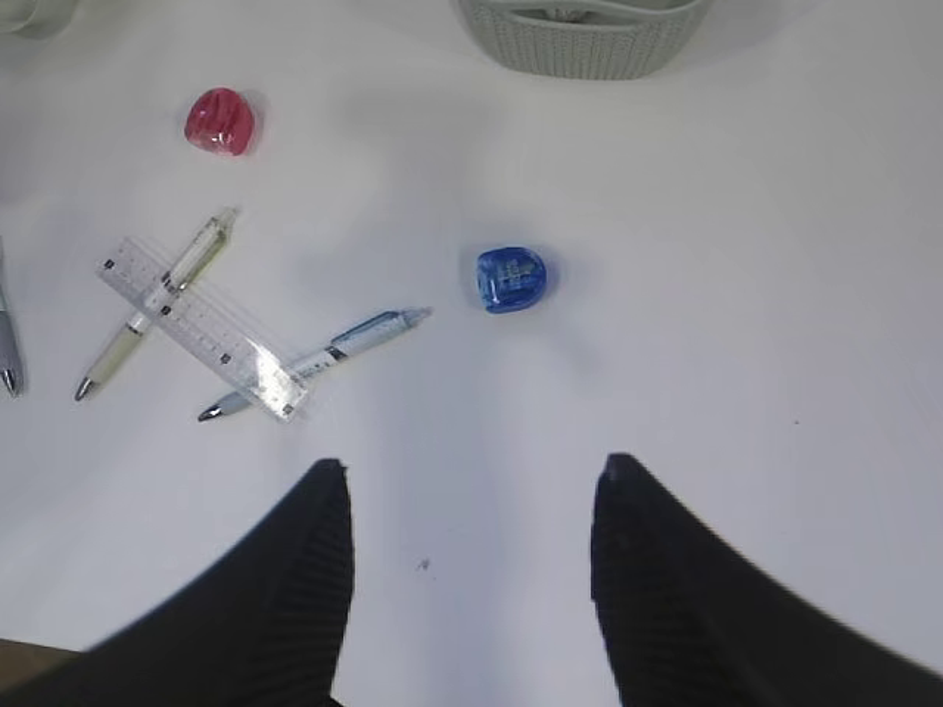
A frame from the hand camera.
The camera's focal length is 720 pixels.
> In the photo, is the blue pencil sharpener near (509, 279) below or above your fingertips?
Above.
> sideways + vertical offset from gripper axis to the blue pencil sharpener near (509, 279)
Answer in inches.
1.2 in right; 3.0 in down.
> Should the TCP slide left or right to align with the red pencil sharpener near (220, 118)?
Left.
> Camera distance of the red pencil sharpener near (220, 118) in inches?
Around 18.1 in.
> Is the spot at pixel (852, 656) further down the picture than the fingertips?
Yes.
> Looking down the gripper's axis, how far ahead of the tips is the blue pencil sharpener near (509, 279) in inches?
Around 11.6 in.
